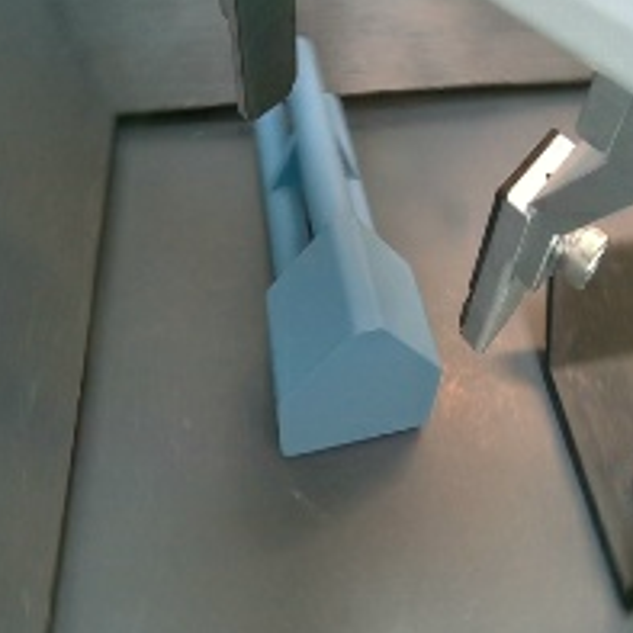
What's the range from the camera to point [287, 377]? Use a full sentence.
From the lens, point [287, 377] is about 7.2 inches away.

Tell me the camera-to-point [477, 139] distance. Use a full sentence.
Point [477, 139] appears at a camera distance of 11.7 inches.

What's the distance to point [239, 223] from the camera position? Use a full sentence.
The range from the camera to point [239, 223] is 10.4 inches.

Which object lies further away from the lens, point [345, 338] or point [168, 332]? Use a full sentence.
Of point [345, 338] and point [168, 332], the camera is farther from point [168, 332].

